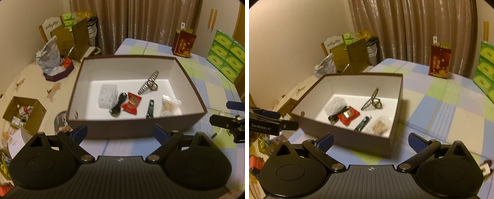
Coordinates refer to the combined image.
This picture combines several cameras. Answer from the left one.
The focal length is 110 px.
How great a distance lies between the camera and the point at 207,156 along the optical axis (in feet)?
0.17

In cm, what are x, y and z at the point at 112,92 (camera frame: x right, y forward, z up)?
(-3.0, 39.8, 1.8)

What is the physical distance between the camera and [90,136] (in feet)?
0.99

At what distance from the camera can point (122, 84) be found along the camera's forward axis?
45.9 cm

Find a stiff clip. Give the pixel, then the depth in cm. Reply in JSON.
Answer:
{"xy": [149, 83], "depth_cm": 41.1}

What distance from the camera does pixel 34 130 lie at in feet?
1.86

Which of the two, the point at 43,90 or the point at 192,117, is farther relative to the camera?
the point at 43,90

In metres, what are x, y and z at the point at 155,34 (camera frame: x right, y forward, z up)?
(0.510, 1.430, 0.923)

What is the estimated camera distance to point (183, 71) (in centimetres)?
34.8

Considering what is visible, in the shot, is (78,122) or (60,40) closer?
(78,122)

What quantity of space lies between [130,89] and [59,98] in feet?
1.99

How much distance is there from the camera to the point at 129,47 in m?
0.66

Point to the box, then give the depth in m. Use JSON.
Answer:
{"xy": [189, 79], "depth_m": 0.316}

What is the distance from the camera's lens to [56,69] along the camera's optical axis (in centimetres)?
89.9

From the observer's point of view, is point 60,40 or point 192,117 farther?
point 60,40

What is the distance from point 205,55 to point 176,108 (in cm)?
97.8

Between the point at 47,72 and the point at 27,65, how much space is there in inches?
25.54

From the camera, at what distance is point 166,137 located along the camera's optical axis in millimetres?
93

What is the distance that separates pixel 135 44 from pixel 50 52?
781 mm
